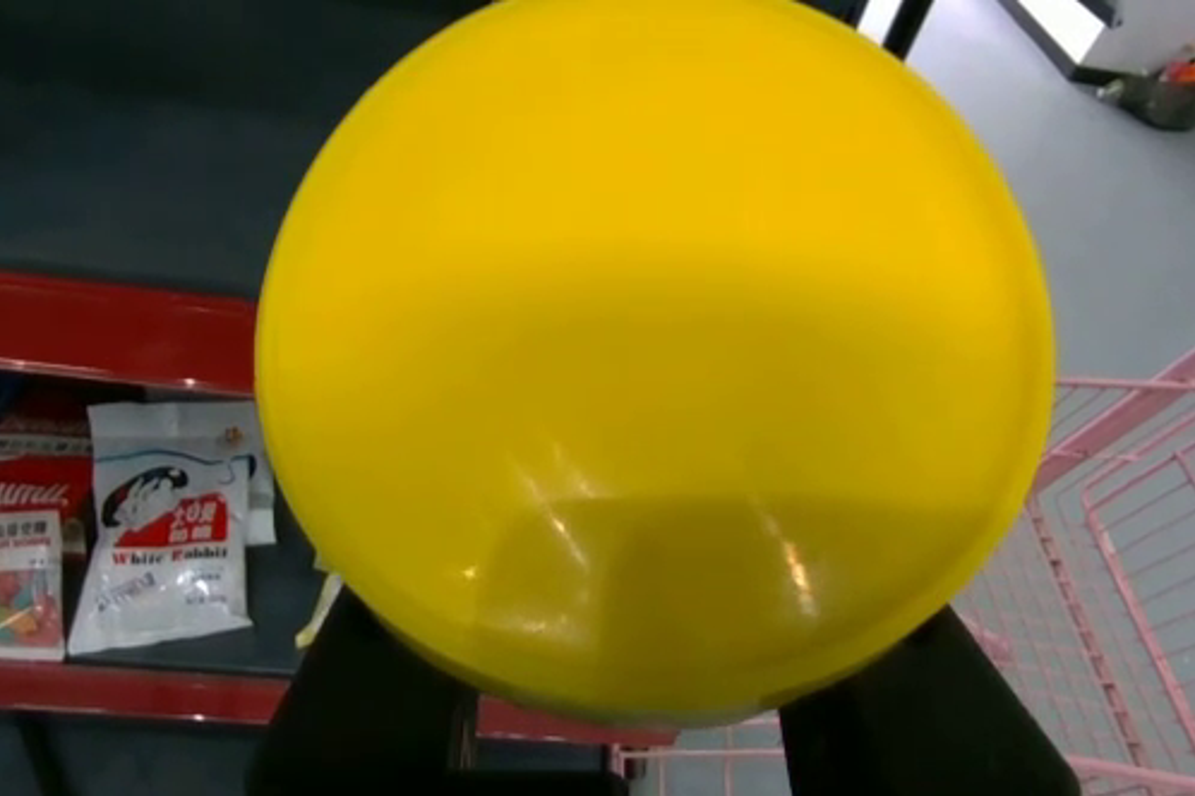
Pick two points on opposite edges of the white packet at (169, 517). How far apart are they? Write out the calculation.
Physical size ≈ 17.5 cm
Endpoints: (158, 642), (177, 441)
Size in pixels = √((177 − 158)² + (642 − 441)²) = 202 px
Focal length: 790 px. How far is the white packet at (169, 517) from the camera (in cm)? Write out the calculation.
Distance = focal length × physical size ÷ size in pixels = 790 × 17.5 ÷ 202 = 68.4 cm
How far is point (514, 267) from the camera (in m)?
0.076
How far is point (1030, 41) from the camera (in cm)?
304.5
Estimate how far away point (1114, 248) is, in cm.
239.5
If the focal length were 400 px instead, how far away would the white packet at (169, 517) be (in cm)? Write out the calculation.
Distance = focal length × physical size ÷ size in pixels = 400 × 17.5 ÷ 202 = 34.7 cm
